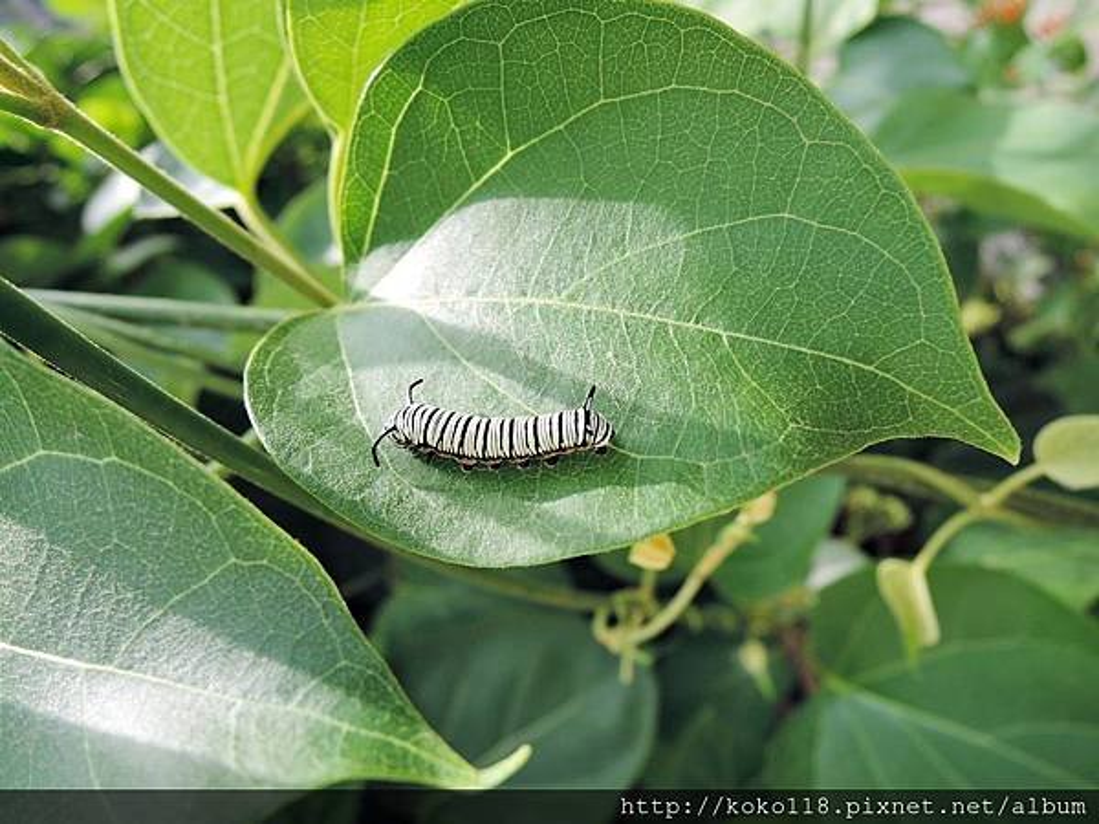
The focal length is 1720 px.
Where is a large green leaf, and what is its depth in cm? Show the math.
Position in the image: (519, 685)
Edges: (383, 612), (647, 755)
Span in pixels = √((647 − 383)² + (755 − 612)²) = 300 px
Actual span ≈ 5.5 cm
Depth = focal length × actual span ÷ span in pixels = 1720 × 5.5 ÷ 300 = 31.5 cm
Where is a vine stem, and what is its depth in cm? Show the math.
Position in the image: (191, 204)
Edges: (63, 116), (334, 303)
Span in pixels = √((334 − 63)² + (303 − 116)²) = 329 px
Actual span ≈ 3.3 cm
Depth = focal length × actual span ÷ span in pixels = 1720 × 3.3 ÷ 329 = 17.3 cm
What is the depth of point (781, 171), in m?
0.153
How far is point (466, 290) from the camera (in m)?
0.168
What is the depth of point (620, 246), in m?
0.160
